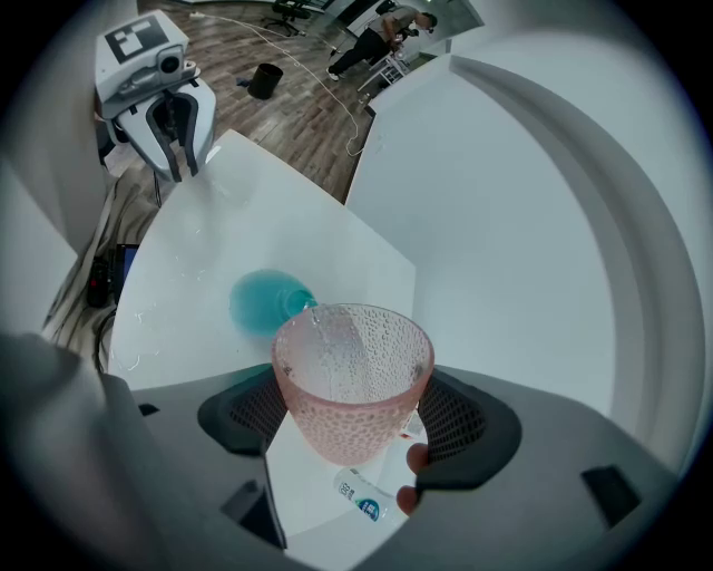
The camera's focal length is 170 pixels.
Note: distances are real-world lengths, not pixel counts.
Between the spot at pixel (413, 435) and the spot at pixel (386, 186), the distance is 117 centimetres.
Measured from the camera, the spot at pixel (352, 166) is 150 centimetres away.
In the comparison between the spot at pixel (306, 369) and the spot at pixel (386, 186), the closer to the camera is the spot at pixel (306, 369).
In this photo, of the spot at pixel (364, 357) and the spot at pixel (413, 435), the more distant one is the spot at pixel (413, 435).
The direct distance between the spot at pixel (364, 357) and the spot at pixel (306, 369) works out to 4 centimetres.
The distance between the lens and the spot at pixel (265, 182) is 24 centimetres.
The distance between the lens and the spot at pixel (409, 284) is 50 centimetres.
